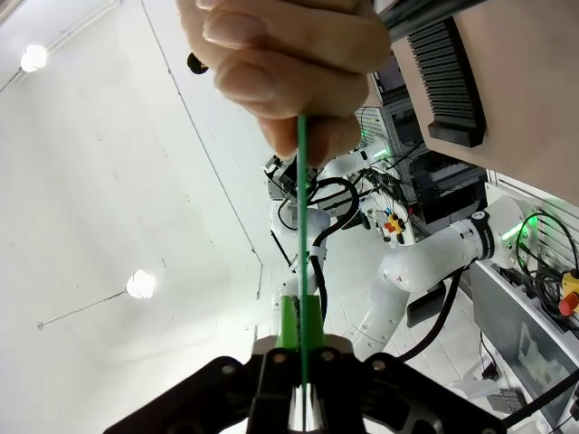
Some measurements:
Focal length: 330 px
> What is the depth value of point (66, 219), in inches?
183.3 inches
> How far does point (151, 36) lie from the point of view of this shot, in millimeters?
3938 millimeters
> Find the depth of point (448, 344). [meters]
2.667 meters
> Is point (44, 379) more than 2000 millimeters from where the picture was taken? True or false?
true
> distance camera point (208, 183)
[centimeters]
493.5 centimeters
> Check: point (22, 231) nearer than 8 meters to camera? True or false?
true
